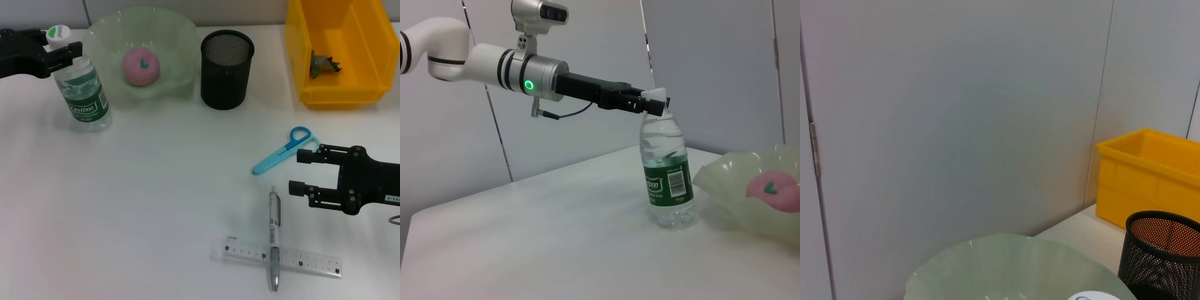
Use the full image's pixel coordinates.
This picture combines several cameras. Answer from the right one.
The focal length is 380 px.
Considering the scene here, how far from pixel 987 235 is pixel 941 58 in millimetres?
235

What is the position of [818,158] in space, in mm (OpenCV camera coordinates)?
(-144, 6, 311)

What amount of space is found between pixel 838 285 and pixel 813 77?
0.194 meters

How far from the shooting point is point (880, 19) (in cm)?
31.2

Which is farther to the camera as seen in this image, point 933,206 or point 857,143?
point 933,206

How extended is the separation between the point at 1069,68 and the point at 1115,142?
0.492 feet

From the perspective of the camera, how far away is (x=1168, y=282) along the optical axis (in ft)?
1.164

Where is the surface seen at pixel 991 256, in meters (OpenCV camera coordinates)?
(-0.005, 0.117, 0.425)

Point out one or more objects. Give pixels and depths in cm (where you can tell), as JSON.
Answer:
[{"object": "bin", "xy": [1150, 178], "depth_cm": 51.1}, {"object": "holder", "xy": [1163, 249]}]

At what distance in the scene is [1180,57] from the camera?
0.739 m

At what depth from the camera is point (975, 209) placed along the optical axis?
458 millimetres

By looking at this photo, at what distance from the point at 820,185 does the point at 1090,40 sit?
0.379 m

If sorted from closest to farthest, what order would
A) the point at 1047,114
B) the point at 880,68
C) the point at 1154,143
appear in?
the point at 880,68 → the point at 1047,114 → the point at 1154,143

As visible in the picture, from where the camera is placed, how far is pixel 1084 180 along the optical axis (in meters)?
0.613

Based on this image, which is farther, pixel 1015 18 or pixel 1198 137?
pixel 1198 137

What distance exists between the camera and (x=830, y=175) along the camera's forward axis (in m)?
0.321

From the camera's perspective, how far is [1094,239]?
545 millimetres

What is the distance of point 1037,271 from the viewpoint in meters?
0.427
